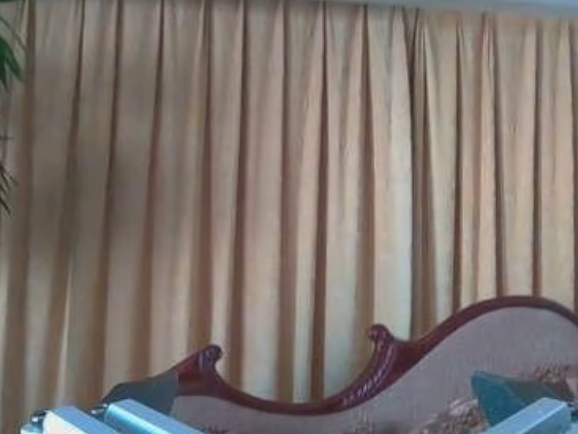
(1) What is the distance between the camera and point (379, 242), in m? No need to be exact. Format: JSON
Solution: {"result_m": 2.6}
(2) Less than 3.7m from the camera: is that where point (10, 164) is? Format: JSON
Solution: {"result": true}
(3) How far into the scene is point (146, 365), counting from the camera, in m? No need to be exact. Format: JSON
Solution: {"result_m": 2.5}
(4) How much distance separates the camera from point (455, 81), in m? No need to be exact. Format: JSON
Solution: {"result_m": 2.8}
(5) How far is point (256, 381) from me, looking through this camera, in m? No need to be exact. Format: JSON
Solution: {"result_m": 2.5}
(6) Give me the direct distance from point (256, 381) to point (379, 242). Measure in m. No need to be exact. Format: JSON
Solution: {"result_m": 0.8}
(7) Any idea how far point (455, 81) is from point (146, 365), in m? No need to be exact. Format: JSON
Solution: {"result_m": 1.8}
